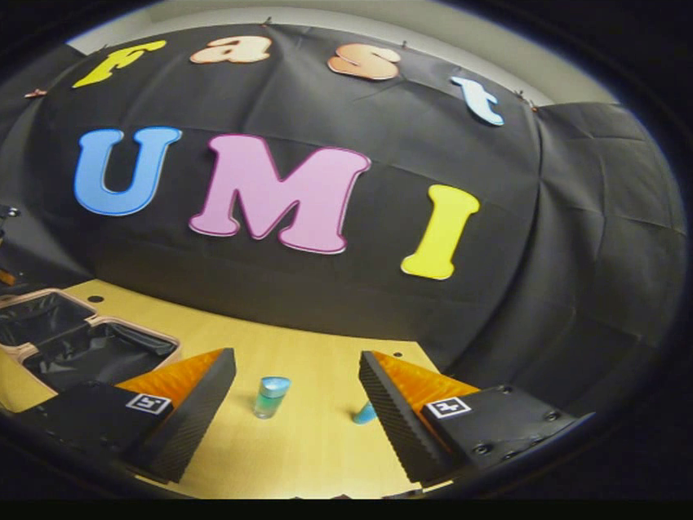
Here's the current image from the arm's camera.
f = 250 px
Is the camera more than 20 cm away from the surface at (215, 156)? Answer yes or no. yes
Between the blue cap at (276, 384) and the surface at (175, 244), what's the distance? Use a full sentence. Taking depth into account, the blue cap at (276, 384) and the surface at (175, 244) are 45.6 cm apart.
How far away does the surface at (298, 361) sit from the point where this was shot? Use a full sentence. Along the camera's viewing axis, the surface at (298, 361) is 53.8 cm out.
What's the range from the camera to the blue cap at (276, 384)? Use a full sentence. The camera sees the blue cap at (276, 384) at a depth of 29.2 cm.
What's the depth of the surface at (465, 130) in this frame? Use a full sentence. From the viewpoint of this photo, the surface at (465, 130) is 51.9 cm away.
What's the depth to the surface at (329, 192)? Use a full sentence. From the viewpoint of this photo, the surface at (329, 192) is 51.8 cm away.
Estimate how far from the lens the surface at (175, 244) is. Use a full sentence. The distance from the camera to the surface at (175, 244) is 49.8 cm.
Say the depth of the surface at (433, 225). Use a full sentence. The camera sees the surface at (433, 225) at a depth of 59.5 cm.
